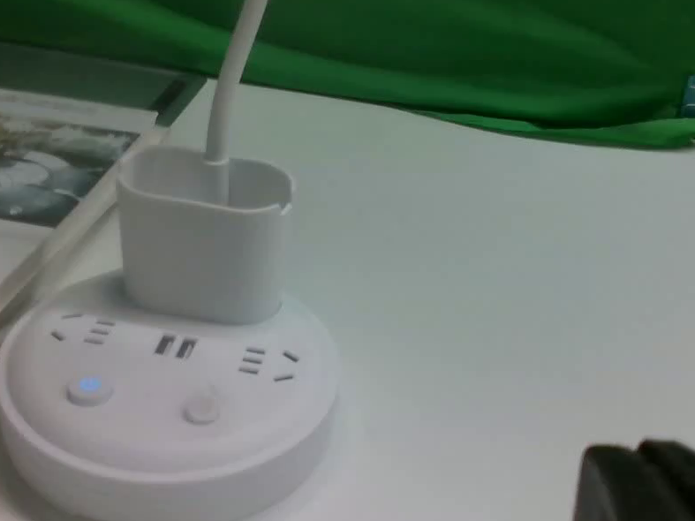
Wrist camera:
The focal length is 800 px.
the point at [476, 509] depth (from camera) (inches): 12.1
sensor-to-point at [678, 473] distance (inches): 4.2
the point at [250, 0] camera depth (inches): 11.3
